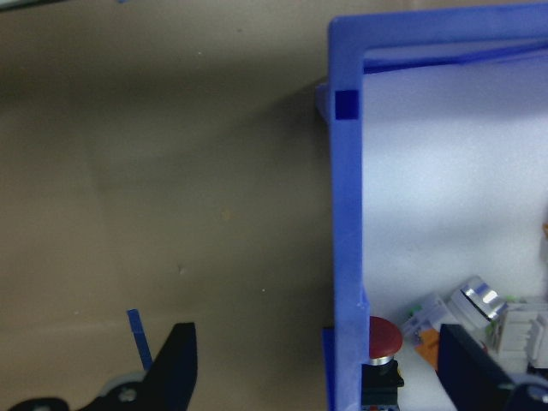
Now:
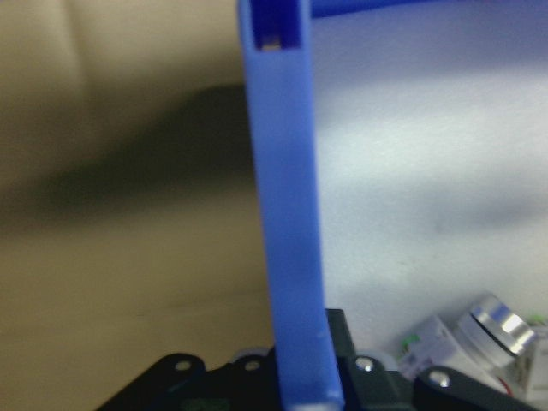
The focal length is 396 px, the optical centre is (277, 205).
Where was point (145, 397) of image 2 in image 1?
on the gripper
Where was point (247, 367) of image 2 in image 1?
on the gripper
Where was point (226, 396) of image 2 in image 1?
on the gripper
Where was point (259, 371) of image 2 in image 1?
on the gripper
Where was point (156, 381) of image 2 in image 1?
on the gripper
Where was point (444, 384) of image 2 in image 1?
on the gripper
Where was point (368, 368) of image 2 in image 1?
on the gripper
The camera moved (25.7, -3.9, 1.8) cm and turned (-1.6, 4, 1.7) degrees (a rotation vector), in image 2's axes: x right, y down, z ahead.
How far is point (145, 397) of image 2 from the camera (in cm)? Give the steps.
Same point in image 1: it moves with the camera, so can't triangulate
Depth by eye ≈ 9.8 cm
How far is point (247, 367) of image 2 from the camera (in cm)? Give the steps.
Same point in image 1: it moves with the camera, so can't triangulate
Depth by eye ≈ 11.3 cm
